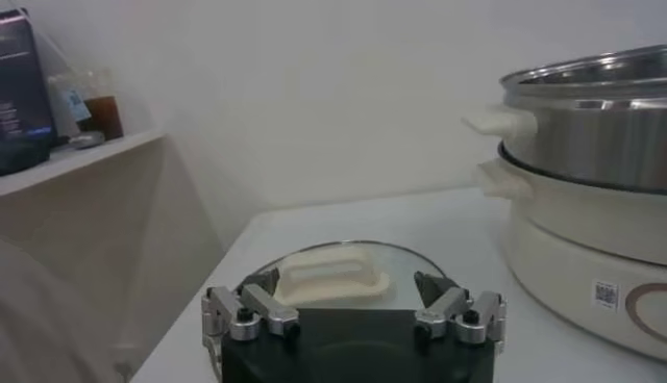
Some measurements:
(1) Is point (73, 350) nearer the camera than point (570, 332) is?
Solution: No
(2) Does point (280, 359) or point (649, 26) sit farther from the camera?
Solution: Point (649, 26), I'd say.
(3) When you look at this photo, can you tell me which of the two, point (300, 215) or point (335, 267), is positioned farther away from the camera that took it?
Solution: Probably point (300, 215).
